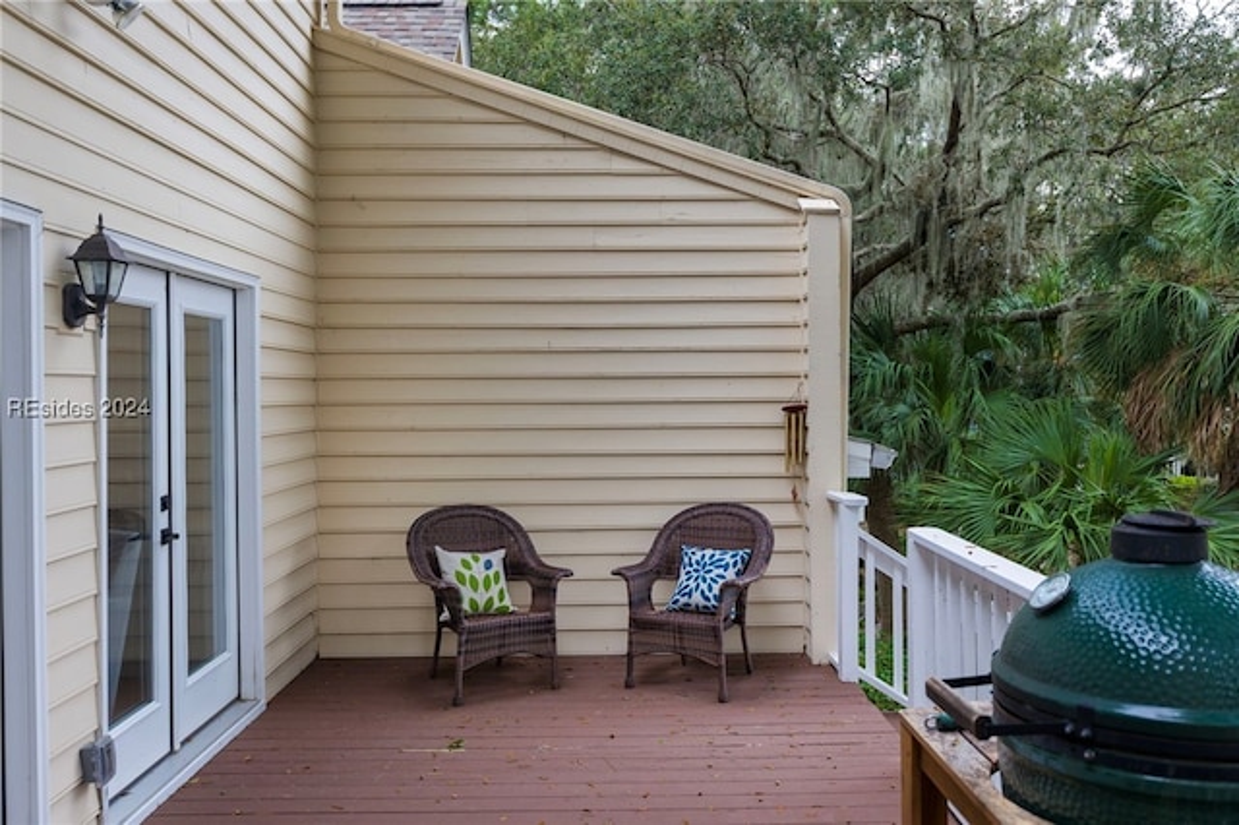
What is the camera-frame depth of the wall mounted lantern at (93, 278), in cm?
252.1
